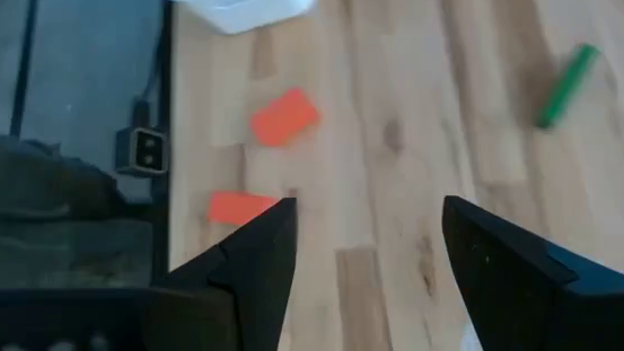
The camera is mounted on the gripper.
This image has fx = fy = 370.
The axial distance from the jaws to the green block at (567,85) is 21.1 cm.
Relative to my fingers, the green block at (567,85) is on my right.
